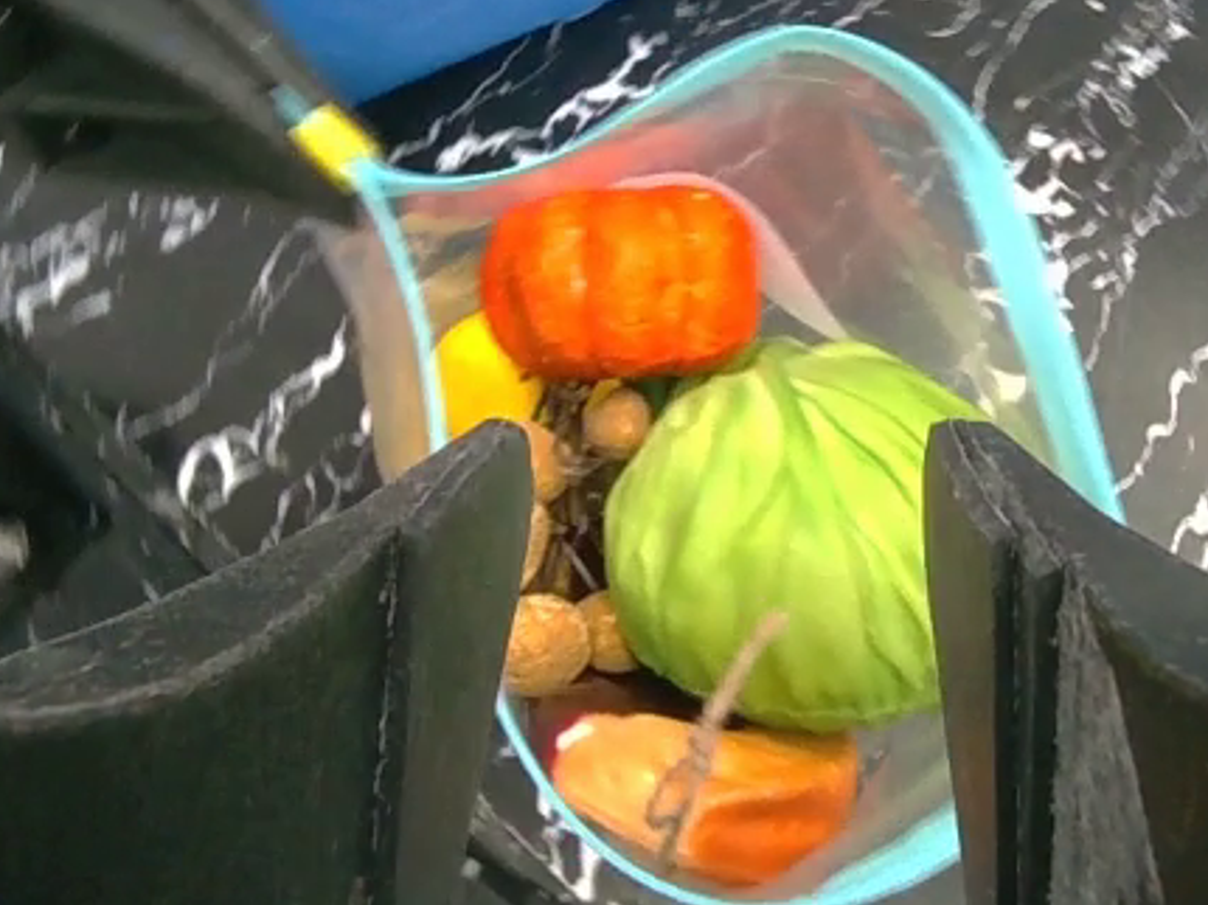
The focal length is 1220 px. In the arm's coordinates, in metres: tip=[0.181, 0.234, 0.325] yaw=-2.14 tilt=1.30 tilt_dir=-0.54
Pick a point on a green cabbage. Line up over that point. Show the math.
Green cabbage: pixel (779, 512)
Going straight down, the gripper lands at: (795, 593)
Gap right in the picture ≈ -0.002 m
Gap up in the picture ≈ 0.015 m
Picture right, in the arm's axes = (cos(yaw), sin(yaw)) = (cos(-2.14), sin(-2.14)) = (-0.539, -0.842)
Picture up, in the arm's axes = (-sin(yaw), cos(yaw)) = (0.842, -0.539)
Move = gap right × picture right + gap up × picture up = -0.002 × (-0.539, -0.842) + 0.015 × (0.842, -0.539) = (0.014, -0.006) m
Goal = tip + move = (0.181, 0.234) + (0.014, -0.006) = (0.195, 0.228) m
Length of the move = √(0.014² + (-0.006)²) = 0.015 m
Lined up to begin with (within 0.02 m)? 0.015 < 0.02, so yes
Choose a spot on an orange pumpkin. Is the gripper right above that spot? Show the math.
Orange pumpkin: pixel (619, 282)
Going straight down, the gripper lands at: (795, 593)
Gap right in the picture ≈ -0.040 m
Gap up in the picture ≈ 0.074 m
Picture right, in the arm's axes = (cos(yaw), sin(yaw)) = (cos(-2.14), sin(-2.14)) = (-0.539, -0.842)
Picture up, in the arm's axes = (-sin(yaw), cos(yaw)) = (0.842, -0.539)
Move = gap right × picture right + gap up × picture up = -0.040 × (-0.539, -0.842) + 0.074 × (0.842, -0.539) = (0.084, -0.006) m
Goal = tip + move = (0.181, 0.234) + (0.084, -0.006) = (0.265, 0.228) m
Length of the move = √(0.084² + (-0.006)²) = 0.084 m
Lined up (within 0.02 m)? 0.084 ≥ 0.02, so no
